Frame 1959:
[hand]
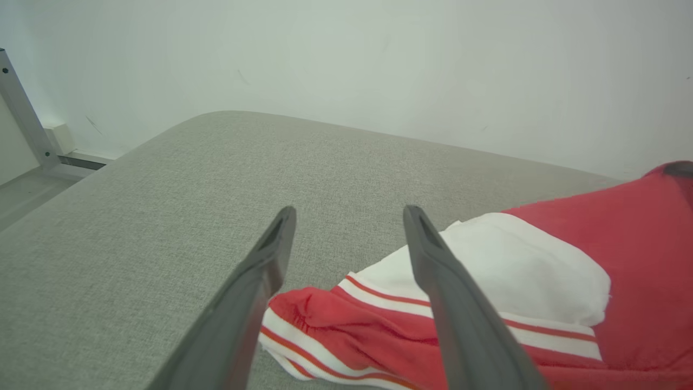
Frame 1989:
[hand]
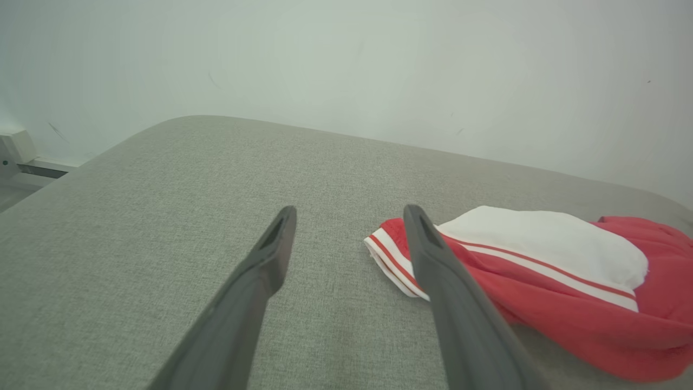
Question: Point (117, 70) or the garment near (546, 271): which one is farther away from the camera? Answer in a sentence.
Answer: Point (117, 70) is the more distant one.

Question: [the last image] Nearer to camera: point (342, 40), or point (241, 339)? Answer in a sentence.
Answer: Point (241, 339) is closer.

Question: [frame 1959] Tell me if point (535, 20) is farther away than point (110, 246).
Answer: yes

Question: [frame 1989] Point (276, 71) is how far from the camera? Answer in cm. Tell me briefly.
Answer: Roughly 57.5 cm.

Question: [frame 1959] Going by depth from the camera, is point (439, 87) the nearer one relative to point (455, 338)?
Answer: no

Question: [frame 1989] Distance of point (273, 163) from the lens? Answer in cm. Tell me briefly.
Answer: Close to 33.0 cm.

